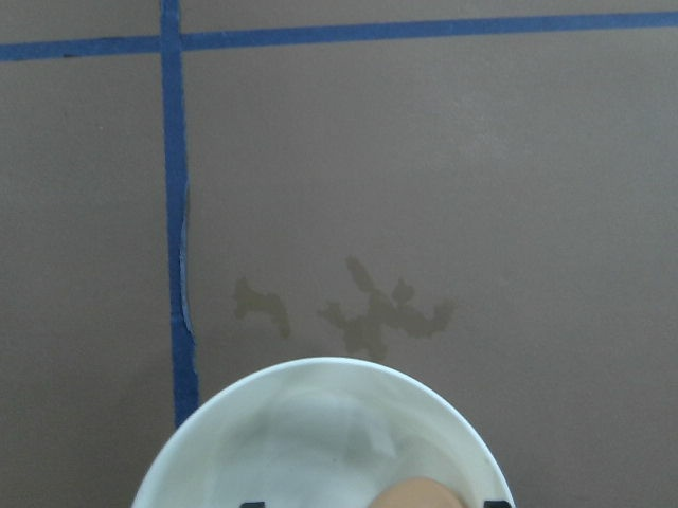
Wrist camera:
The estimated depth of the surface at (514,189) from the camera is 23.4cm.
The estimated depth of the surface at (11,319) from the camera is 19.9cm.
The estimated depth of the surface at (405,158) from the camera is 23.4cm.
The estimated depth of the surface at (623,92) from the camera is 25.5cm.
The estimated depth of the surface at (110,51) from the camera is 23.5cm.
